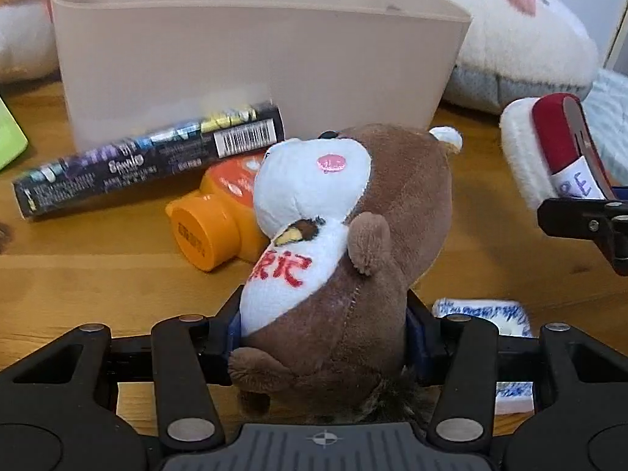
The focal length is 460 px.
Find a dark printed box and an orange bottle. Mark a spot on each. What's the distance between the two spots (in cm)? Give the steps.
Dark printed box: at (149, 162), depth ≈ 23.6 cm
Orange bottle: at (216, 217), depth ≈ 21.5 cm
Difference in the image plane ≈ 5.2 cm
Depth difference = 23.6 - 21.5 = 2.1 cm
Straight-line distance = √(difference in the image plane² + depth difference²) = √(5.2² + 2.1²) = 5.6 cm
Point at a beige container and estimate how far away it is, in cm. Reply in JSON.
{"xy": [259, 57], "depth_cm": 24.8}
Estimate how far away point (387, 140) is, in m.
0.14
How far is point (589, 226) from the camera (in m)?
0.18
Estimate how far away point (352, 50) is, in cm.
26.9
